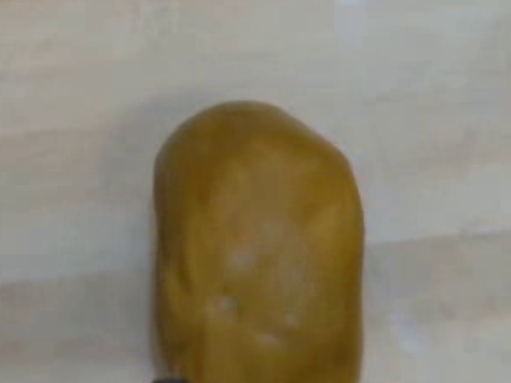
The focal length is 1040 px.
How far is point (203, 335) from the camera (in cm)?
26.7
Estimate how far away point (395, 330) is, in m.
0.314
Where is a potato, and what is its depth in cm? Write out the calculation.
Location: (260, 266)
Opposite edges: (155, 269), (362, 269)
Span in pixels = 362 - 155 = 207 px
True span ~ 5.5 cm
Depth = focal length * true span / span in pixels = 1040 * 5.5 / 207 = 27.6 cm
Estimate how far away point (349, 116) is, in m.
0.334
